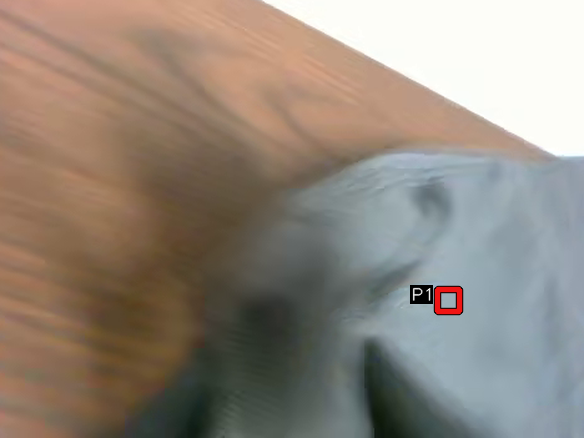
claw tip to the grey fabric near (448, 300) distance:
22.2 centimeters.
